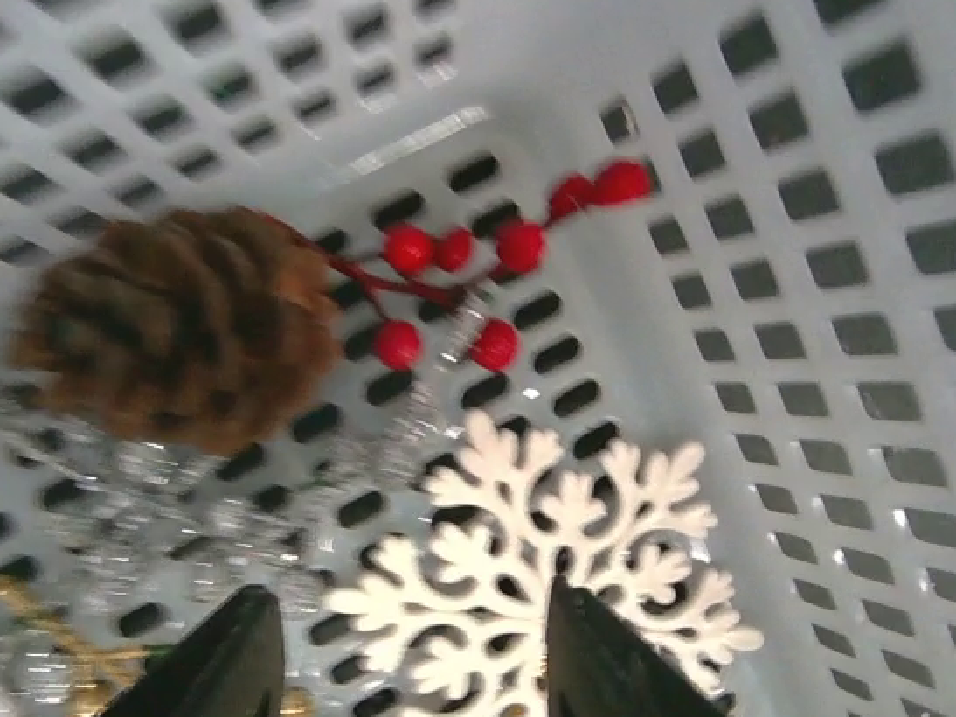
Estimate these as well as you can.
the brown pine cone physical width (meters)	0.044
the white basket camera distance (meters)	0.078
